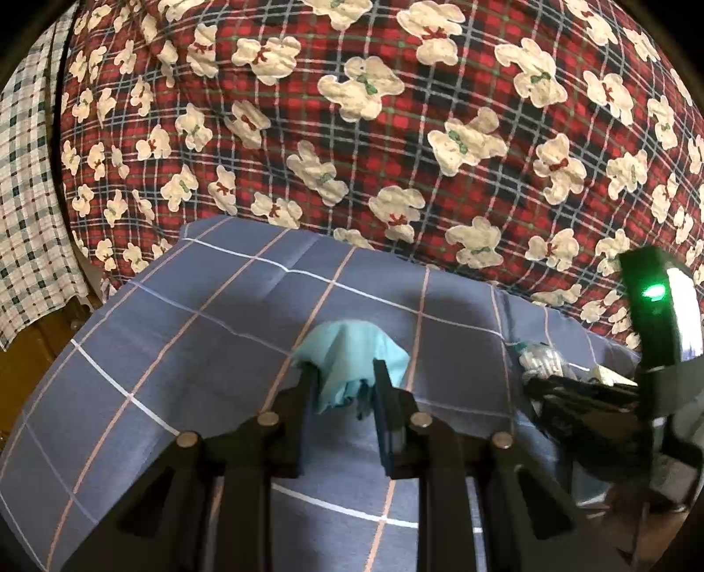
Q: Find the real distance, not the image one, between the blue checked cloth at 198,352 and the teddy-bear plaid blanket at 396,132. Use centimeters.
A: 25.3 centimeters.
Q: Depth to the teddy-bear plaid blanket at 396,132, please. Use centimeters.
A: 21.2 centimeters.
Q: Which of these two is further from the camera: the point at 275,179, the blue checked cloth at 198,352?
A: The point at 275,179.
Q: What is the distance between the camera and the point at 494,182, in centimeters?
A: 21.7 centimeters.
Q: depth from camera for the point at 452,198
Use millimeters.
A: 244 millimeters.
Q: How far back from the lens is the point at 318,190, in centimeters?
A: 29.1 centimeters.
